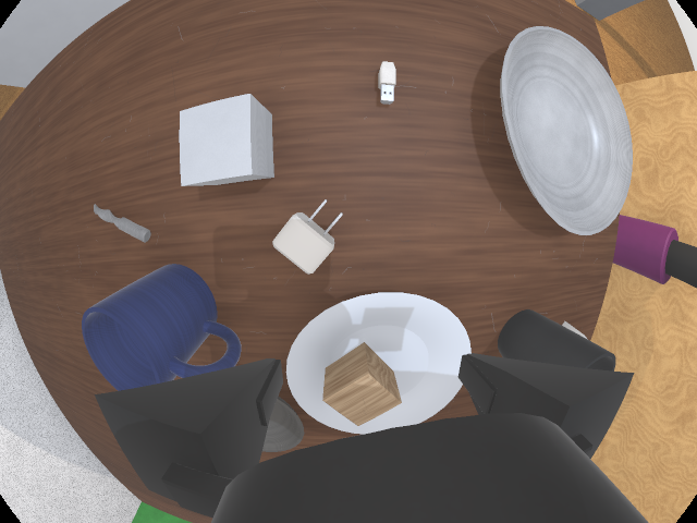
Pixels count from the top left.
> How far forward until the jaws are level with the mug at (158, 327)? [m]
0.037 metres.
> Is the plug at (305, 241) within 0.03 metres of the gripper's line of approach?
No.
> Give me the in-plane correction for aiming the gripper at the block at (225, 142). [m]
Left 0.073 metres / up 0.096 metres.
> What distance is the cup at (550, 343) from the robot's fingertips? [m]
0.151 metres.
